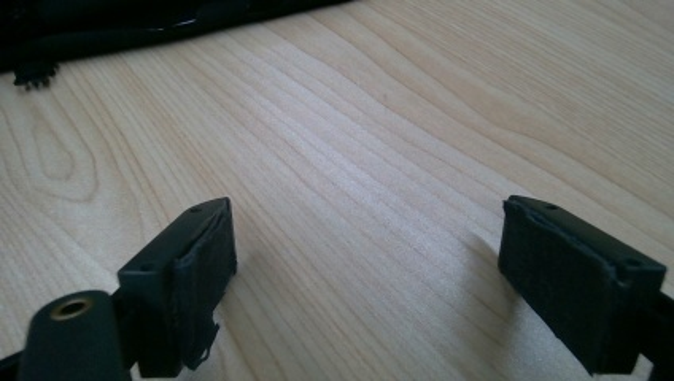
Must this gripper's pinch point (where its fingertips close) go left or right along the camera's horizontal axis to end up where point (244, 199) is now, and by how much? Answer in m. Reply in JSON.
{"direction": "left", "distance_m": 0.039}

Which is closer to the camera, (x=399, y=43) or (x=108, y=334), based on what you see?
(x=108, y=334)

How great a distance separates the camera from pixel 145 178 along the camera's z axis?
0.384 ft

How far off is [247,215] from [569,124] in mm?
123

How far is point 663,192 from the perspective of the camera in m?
0.117

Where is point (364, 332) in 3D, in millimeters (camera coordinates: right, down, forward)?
(8, 39, 94)

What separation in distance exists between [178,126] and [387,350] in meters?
0.105

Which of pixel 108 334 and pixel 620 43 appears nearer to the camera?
pixel 108 334

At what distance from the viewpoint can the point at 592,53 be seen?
0.150 metres

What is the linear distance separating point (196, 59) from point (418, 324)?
13.4 centimetres

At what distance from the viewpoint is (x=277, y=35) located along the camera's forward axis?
6.04 inches

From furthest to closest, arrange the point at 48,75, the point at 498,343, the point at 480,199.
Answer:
the point at 48,75 → the point at 480,199 → the point at 498,343

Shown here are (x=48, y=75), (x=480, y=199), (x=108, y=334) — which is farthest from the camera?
(x=48, y=75)

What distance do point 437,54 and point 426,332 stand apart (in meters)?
0.113

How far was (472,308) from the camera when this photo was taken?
9.8 centimetres

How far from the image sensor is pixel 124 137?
12.5cm

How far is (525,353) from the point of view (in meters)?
0.092

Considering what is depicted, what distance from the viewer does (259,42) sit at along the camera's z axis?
151mm

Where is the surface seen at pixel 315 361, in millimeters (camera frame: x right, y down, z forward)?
(-5, 45, 91)

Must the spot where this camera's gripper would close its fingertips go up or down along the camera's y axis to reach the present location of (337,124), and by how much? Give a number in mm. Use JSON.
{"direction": "up", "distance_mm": 31}

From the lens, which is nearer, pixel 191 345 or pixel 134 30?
pixel 191 345

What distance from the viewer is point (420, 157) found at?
0.122 m

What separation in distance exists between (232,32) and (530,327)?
160 millimetres

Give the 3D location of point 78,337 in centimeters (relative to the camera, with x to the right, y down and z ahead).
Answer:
(-3.7, 2.1, 4.9)

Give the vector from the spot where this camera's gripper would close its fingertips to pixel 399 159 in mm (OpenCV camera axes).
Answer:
(13, -17, 9)

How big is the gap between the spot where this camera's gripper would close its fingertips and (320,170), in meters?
0.021

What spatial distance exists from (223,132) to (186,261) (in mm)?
75
